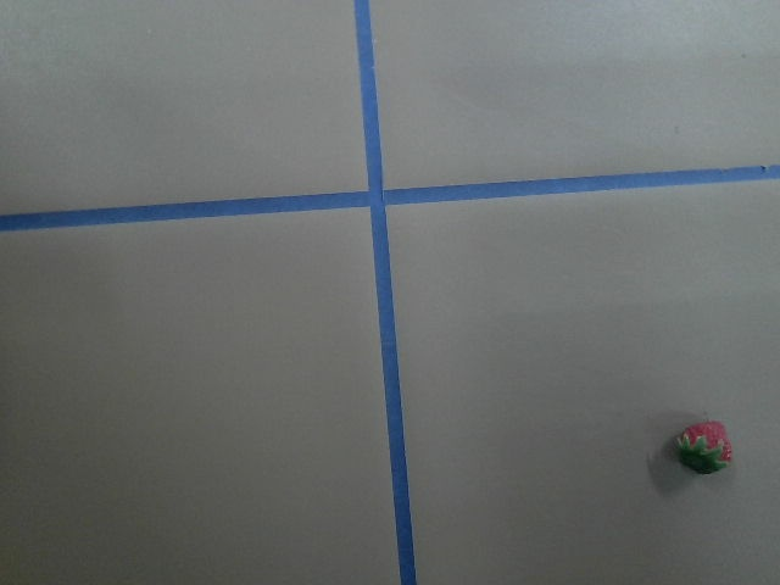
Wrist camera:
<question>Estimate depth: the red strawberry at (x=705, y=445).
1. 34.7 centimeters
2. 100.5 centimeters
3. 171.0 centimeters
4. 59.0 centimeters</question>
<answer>1</answer>
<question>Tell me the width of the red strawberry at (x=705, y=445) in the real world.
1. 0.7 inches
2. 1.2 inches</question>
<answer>2</answer>
